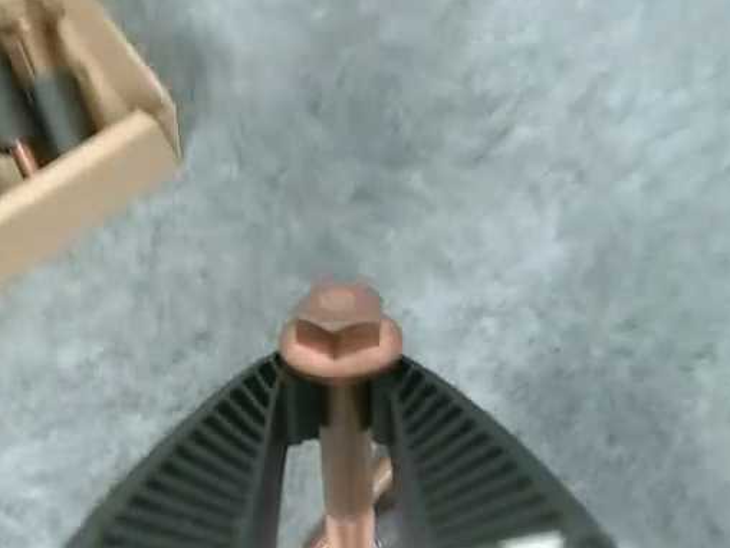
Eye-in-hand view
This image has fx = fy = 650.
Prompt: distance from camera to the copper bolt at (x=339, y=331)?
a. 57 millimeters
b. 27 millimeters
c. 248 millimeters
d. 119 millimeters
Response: d. 119 millimeters

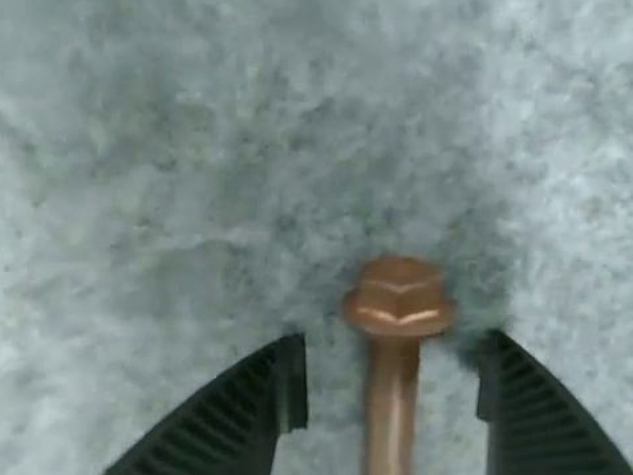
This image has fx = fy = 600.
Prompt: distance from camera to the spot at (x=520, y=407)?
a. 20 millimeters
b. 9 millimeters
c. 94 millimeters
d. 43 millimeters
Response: c. 94 millimeters

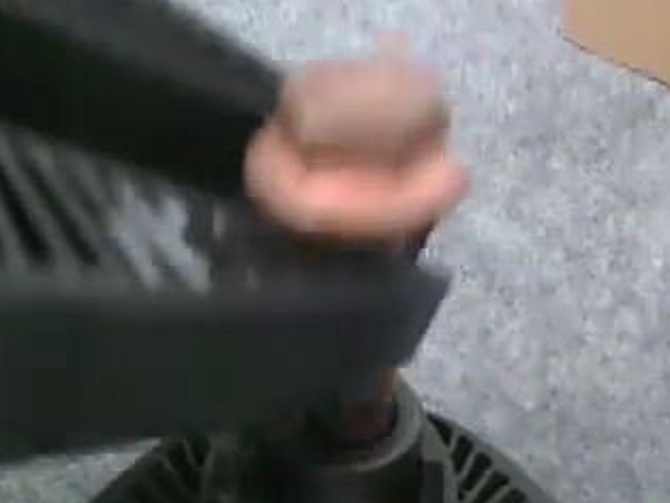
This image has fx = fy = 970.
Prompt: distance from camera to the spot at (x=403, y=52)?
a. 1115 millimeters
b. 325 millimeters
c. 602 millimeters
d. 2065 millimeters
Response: b. 325 millimeters

